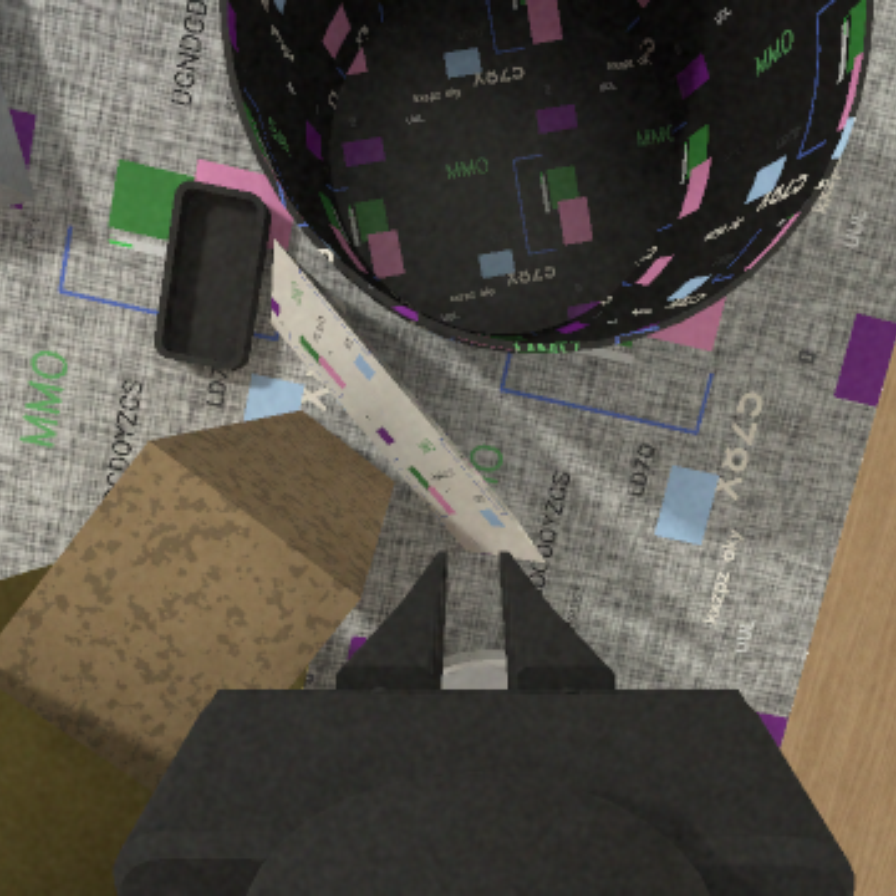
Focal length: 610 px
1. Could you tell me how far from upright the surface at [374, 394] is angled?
approx. 19 deg
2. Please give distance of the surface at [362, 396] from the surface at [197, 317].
approx. 98 millimetres
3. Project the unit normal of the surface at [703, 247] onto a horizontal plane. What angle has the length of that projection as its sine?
approx. 83 deg
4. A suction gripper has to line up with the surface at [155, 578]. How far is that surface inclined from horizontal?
approx. 0 deg
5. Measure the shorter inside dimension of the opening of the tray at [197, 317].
approx. 34 millimetres
